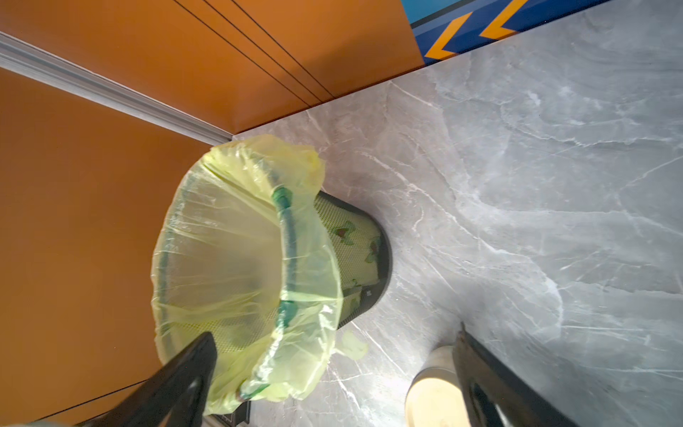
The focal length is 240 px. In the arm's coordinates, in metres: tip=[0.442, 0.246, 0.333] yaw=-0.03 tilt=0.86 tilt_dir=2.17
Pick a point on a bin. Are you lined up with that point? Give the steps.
Bin: at (239, 258)
Going straight down, the gripper lands at: (458, 283)
Gap right in the image ≈ -0.271 m
Gap up in the image ≈ 0.032 m
Image right, in the arm's axes = (cos(yaw), sin(yaw)) = (cos(-0.03), sin(-0.03)) = (1.000, -0.030)
Image up, in the arm's axes = (-sin(yaw), cos(yaw)) = (0.030, 1.000)
Move = gap right · image right + gap up · image up = -0.271 · (1.000, -0.030) + 0.032 · (0.030, 1.000) = (-0.270, 0.040) m
Target = tip + move = (0.442, 0.246) + (-0.270, 0.040) = (0.172, 0.286) m
Distance to move = √((-0.270)² + 0.040²) = 0.273 m
Lined up (within 0.02 m)? 0.273 ≥ 0.02, so no
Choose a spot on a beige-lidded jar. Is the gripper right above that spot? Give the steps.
Beige-lidded jar: at (432, 389)
Going straight down, the gripper lands at: (458, 283)
Gap right in the image ≈ -0.017 m
Gap up in the image ≈ -0.094 m
Image right, in the arm's axes = (cos(yaw), sin(yaw)) = (cos(-0.03), sin(-0.03)) = (1.000, -0.030)
Image up, in the arm's axes = (-sin(yaw), cos(yaw)) = (0.030, 1.000)
Move = gap right · image right + gap up · image up = -0.017 · (1.000, -0.030) + (-0.094) · (0.030, 1.000) = (-0.020, -0.093) m
Target = tip + move = (0.442, 0.246) + (-0.020, -0.093) = (0.422, 0.153) m
Distance to move = √((-0.020)² + (-0.093)²) = 0.095 m
Lined up (within 0.02 m)? 0.095 ≥ 0.02, so no
